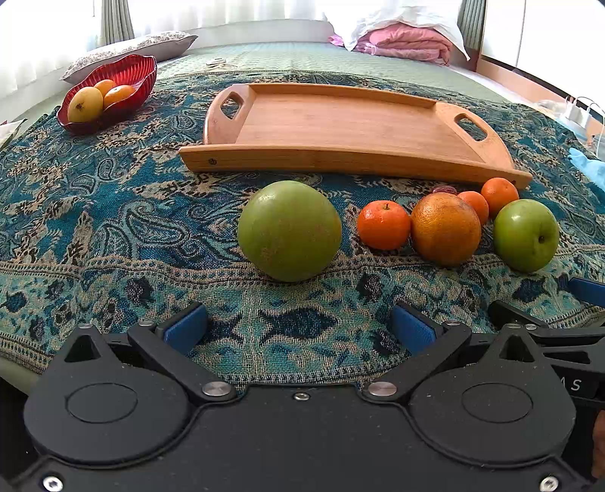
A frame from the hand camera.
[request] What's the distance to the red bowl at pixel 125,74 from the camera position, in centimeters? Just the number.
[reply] 43.6
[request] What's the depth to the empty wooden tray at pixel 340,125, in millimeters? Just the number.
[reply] 320
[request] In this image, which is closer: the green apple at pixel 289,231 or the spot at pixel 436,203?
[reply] green apple at pixel 289,231
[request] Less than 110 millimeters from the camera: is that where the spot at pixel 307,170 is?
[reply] no
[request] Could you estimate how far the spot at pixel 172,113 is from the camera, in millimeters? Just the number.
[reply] 359
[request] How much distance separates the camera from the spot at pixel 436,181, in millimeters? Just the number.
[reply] 254
